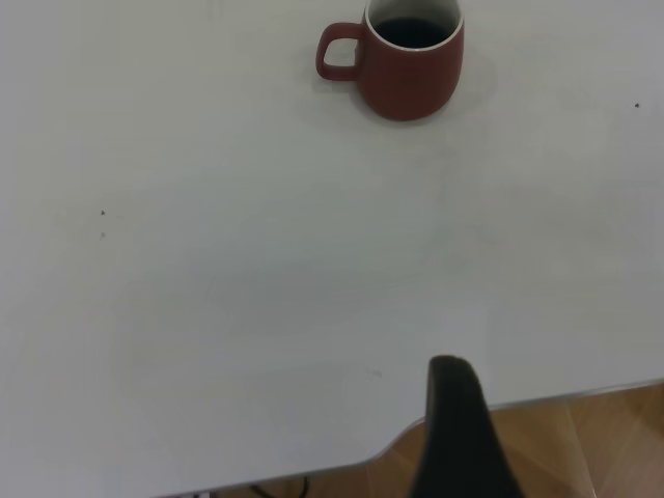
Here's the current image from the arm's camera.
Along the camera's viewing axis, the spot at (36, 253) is 42.5 cm out.
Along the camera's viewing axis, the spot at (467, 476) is 8.5 cm out.
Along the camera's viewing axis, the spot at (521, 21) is 51.6 cm out.
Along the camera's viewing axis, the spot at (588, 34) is 50.9 cm out.
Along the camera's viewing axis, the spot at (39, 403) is 38.4 cm out.
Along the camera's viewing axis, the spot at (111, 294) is 41.4 cm out.
